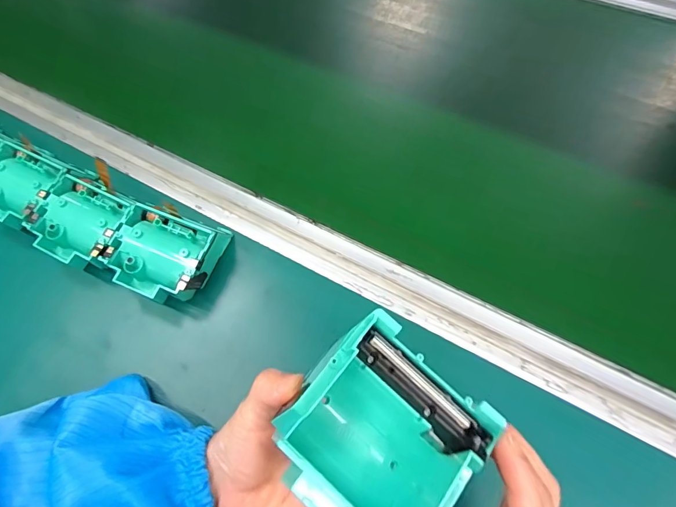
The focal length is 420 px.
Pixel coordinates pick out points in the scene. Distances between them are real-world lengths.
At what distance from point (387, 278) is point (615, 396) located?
172mm

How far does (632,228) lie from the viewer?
795 millimetres

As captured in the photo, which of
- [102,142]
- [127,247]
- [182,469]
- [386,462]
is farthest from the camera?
[102,142]

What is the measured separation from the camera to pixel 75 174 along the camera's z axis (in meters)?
0.343

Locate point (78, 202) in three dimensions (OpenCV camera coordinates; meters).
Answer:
(-0.215, -0.043, 0.325)

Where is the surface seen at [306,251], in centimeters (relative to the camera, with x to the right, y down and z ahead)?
(-2.9, -0.3, 35.9)

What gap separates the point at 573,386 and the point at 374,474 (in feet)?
0.615

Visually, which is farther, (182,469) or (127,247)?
(127,247)

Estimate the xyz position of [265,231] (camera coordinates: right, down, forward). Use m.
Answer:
(-0.065, -0.020, 0.366)

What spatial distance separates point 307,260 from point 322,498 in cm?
20.1

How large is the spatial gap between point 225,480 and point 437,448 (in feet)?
0.379

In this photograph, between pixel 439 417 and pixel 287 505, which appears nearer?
pixel 439 417

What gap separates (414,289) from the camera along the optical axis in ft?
1.138

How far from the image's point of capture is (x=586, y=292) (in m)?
0.852

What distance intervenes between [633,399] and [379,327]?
0.760 ft

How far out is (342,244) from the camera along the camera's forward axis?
36.0 centimetres

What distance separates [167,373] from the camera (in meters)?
0.325

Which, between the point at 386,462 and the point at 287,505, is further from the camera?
the point at 287,505

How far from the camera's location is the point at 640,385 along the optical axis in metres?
0.331

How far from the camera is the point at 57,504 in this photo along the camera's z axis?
0.211 metres

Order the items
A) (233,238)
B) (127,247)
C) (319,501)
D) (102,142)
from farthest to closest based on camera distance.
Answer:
(102,142) > (233,238) > (127,247) > (319,501)

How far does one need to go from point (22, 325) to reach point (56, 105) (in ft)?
2.624

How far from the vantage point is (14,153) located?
1.139ft
